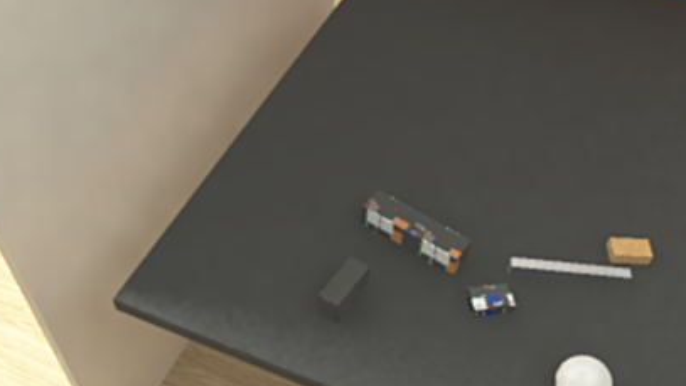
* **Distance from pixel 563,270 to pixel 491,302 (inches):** 5 inches
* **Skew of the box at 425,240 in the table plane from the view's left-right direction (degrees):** 36°
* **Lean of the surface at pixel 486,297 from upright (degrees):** 90°
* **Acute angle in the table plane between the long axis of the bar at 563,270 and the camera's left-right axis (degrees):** 6°
